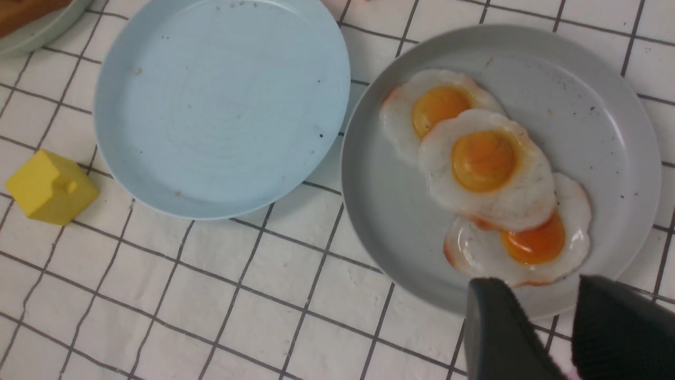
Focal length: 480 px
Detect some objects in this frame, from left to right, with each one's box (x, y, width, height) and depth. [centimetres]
1. gray plate: [0, 0, 92, 56], 38.1 cm
2. yellow cube: [5, 149, 95, 76], 32.0 cm
3. light blue plate: [94, 0, 256, 219], 35.3 cm
4. gray plate: [342, 25, 319, 292], 30.4 cm
5. fried egg: [380, 69, 126, 98], 31.5 cm
6. fried egg: [418, 109, 138, 123], 28.7 cm
7. fried egg: [443, 173, 148, 113], 28.5 cm

